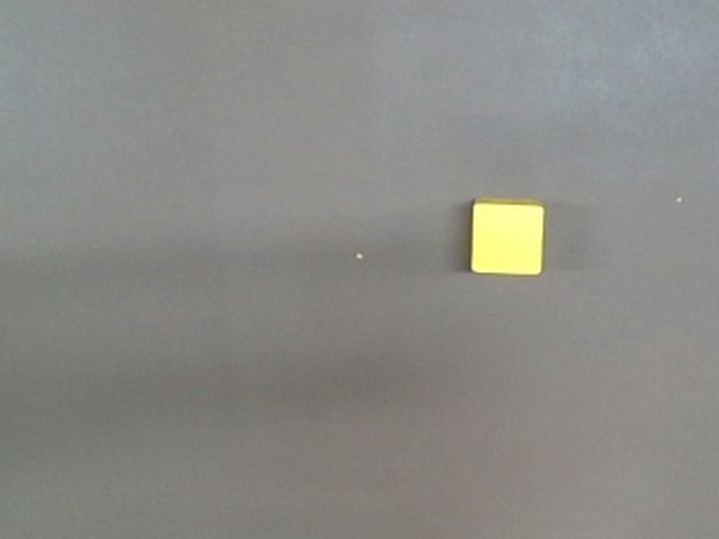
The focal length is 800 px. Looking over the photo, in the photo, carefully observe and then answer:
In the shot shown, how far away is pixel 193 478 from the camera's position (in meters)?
0.681

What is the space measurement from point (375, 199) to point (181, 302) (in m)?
0.178

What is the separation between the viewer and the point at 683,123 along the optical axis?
1.834 feet

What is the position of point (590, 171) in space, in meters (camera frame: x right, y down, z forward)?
(0.172, -0.074, 0.577)

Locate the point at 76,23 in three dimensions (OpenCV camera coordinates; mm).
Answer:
(-208, -183, 622)

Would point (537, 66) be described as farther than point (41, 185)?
No

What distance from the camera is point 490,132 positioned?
585 millimetres

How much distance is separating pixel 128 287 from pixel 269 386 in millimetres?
136

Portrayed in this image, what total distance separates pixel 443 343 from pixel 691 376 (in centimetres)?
19.6

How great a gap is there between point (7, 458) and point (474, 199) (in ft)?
1.482

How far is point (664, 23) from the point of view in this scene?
0.548 metres

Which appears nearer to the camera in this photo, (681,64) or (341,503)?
(681,64)

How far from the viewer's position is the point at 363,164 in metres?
0.606

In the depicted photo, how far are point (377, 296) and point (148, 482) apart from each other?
257mm

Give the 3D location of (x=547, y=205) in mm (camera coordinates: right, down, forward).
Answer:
(142, -48, 588)

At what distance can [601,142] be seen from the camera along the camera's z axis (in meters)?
0.572

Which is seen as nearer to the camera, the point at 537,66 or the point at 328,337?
the point at 537,66

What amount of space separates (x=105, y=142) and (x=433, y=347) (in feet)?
0.974

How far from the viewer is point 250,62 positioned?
1.987ft

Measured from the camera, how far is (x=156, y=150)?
0.631 m

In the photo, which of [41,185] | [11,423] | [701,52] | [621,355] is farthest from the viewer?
[11,423]

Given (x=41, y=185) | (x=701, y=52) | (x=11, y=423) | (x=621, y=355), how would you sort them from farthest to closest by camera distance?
1. (x=11, y=423)
2. (x=41, y=185)
3. (x=621, y=355)
4. (x=701, y=52)

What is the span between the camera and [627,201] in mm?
577
